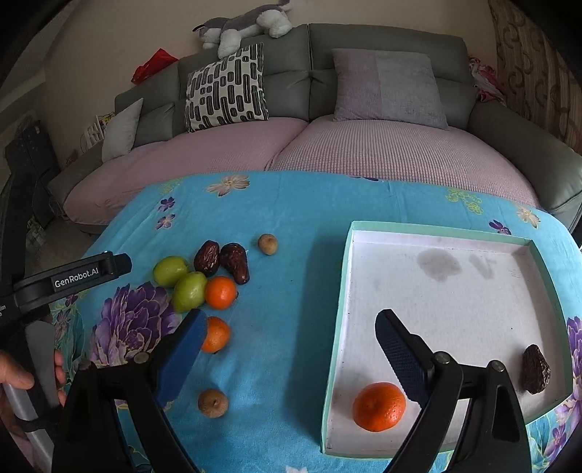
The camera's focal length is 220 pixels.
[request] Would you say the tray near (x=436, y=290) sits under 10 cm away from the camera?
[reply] no
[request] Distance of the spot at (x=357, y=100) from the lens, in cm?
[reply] around 58.2 cm
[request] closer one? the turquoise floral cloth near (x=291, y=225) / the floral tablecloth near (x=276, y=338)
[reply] the floral tablecloth
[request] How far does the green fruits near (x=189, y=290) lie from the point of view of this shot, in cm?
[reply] around 21.5 cm
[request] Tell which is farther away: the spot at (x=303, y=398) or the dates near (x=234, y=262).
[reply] the dates near (x=234, y=262)
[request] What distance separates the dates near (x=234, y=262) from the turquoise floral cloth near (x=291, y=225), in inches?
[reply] around 3.8 in
